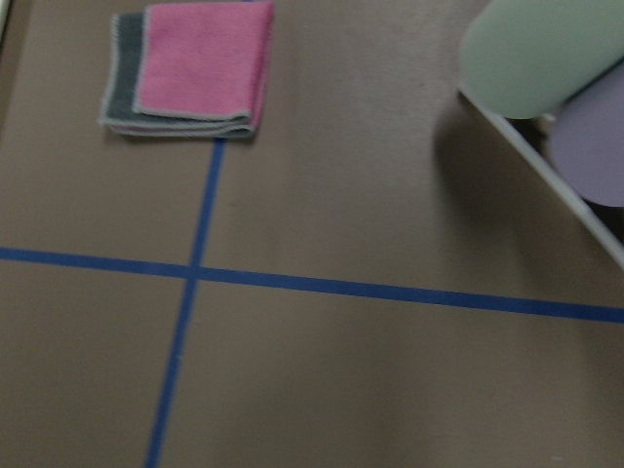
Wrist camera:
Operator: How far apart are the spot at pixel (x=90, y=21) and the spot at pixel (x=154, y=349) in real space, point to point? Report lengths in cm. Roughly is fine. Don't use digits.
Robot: twenty-nine centimetres
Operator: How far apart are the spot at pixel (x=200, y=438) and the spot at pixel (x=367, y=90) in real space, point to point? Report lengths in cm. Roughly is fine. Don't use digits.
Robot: thirty-one centimetres
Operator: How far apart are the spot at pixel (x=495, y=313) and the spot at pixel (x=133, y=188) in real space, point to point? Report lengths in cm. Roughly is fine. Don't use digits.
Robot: thirty centimetres
